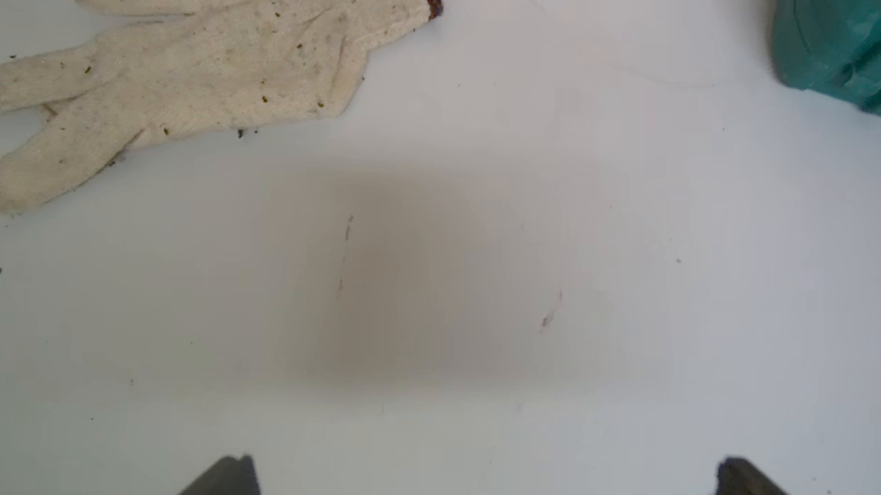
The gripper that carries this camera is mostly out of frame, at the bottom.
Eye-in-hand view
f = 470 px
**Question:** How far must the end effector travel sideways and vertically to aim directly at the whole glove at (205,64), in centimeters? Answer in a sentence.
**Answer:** For a straight-on approach to the whole glove at (205,64), shift the end effector 13.7 cm left and 4.6 cm up.

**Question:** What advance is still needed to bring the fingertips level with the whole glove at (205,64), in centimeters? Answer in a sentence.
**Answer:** Ignoring sideways offset, the whole glove at (205,64) is ahead of the fingertips along the gripper's pointing direction by 17.4 cm.

